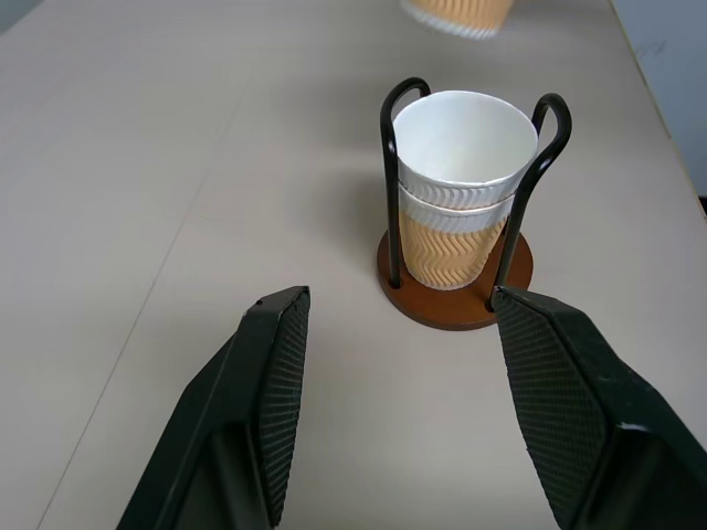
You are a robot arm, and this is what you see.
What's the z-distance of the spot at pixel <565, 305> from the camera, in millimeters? About 83 millimeters
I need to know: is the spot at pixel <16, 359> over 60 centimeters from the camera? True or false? False
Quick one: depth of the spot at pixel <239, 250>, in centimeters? About 36.0 centimeters
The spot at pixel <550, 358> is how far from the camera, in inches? About 2.9 inches
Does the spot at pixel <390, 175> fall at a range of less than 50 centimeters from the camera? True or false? True
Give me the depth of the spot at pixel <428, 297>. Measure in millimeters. About 297 millimeters
